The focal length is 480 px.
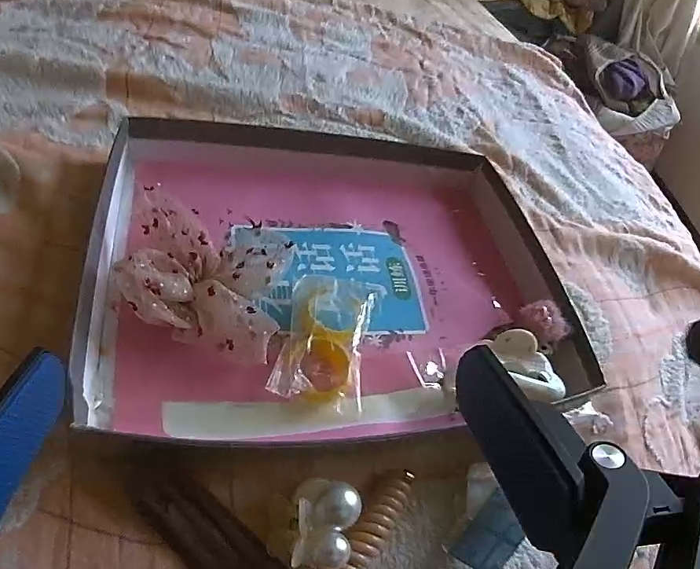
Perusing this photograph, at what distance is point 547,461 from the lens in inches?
3.18

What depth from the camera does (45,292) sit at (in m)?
0.234

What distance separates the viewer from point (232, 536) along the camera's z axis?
195mm

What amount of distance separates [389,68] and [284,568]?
53.0 cm

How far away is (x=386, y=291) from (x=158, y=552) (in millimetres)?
205

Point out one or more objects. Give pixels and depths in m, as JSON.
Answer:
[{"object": "blue label", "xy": [329, 291], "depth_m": 0.285}]

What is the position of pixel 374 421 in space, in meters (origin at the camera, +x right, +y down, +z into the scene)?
(0.015, 0.074, 0.257)

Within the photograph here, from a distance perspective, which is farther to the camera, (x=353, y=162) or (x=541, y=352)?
(x=353, y=162)

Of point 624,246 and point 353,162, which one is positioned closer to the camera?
point 353,162

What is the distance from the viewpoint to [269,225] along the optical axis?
0.320 m

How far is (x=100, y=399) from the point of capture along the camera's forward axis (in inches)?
8.27

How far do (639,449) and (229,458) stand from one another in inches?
11.69

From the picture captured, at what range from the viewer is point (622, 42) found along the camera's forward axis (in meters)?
1.469

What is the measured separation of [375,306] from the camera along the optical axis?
1.004 feet

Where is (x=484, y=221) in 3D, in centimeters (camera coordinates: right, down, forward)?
(11.5, -5.1, 40.0)

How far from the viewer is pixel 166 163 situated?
0.321 meters

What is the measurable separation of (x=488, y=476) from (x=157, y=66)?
0.436 meters

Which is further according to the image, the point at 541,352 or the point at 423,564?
the point at 541,352
